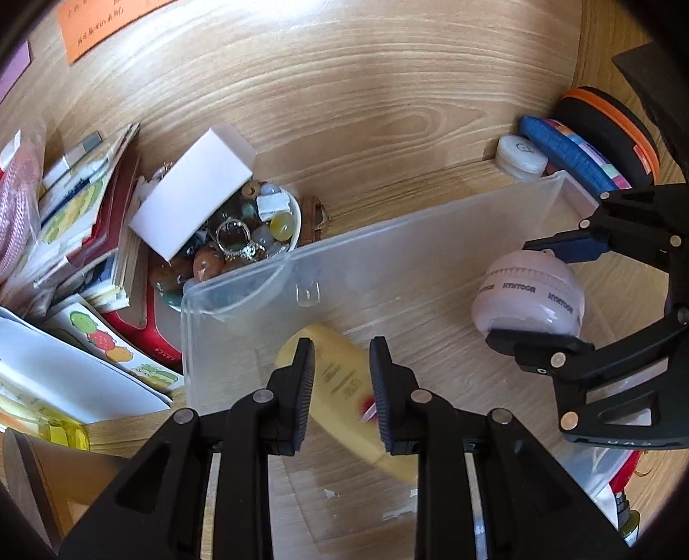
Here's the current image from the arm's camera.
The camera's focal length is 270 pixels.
The camera is separated from point column 193, row 387 by 8.8 cm.
In the depth comparison of point column 269, row 204 and point column 523, row 259, the closer one is point column 523, row 259.
Measured from the camera, point column 424, row 78 is 17.1 cm away.
